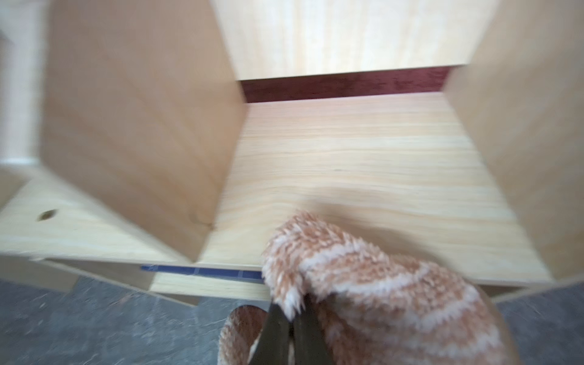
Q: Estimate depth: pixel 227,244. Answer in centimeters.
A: 12.8 cm
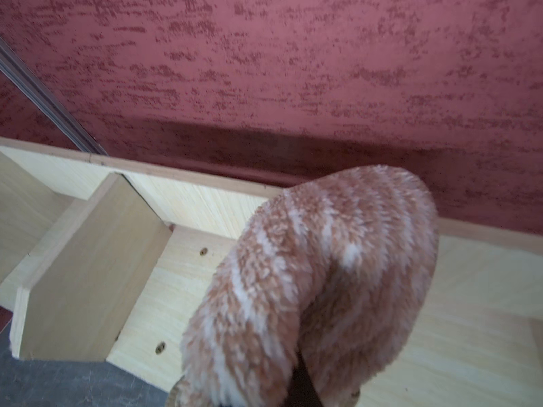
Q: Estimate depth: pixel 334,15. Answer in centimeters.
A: 27.6 cm
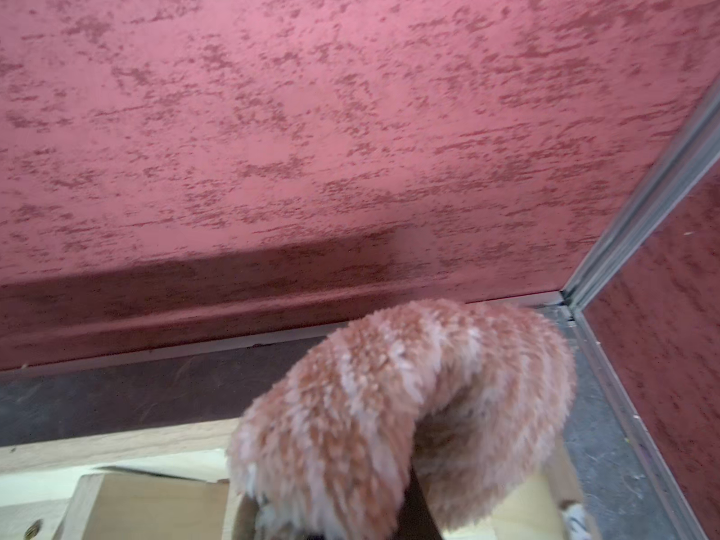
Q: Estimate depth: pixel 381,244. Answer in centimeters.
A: 43.5 cm
